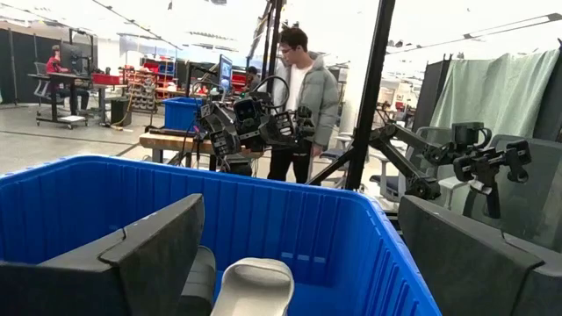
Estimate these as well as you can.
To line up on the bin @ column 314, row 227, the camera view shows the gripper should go down.
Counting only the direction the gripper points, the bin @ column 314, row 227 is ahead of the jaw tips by 36.4 centimetres.
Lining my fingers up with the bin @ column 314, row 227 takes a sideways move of 4.9 centimetres right.
